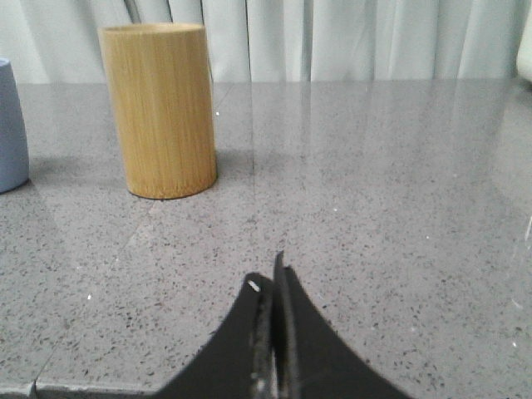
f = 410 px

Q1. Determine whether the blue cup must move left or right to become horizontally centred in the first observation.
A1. right

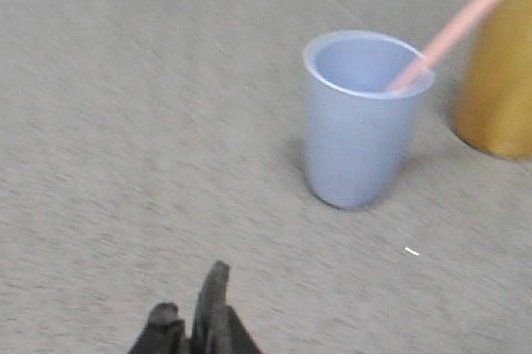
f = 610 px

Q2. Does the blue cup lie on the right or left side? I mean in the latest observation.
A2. right

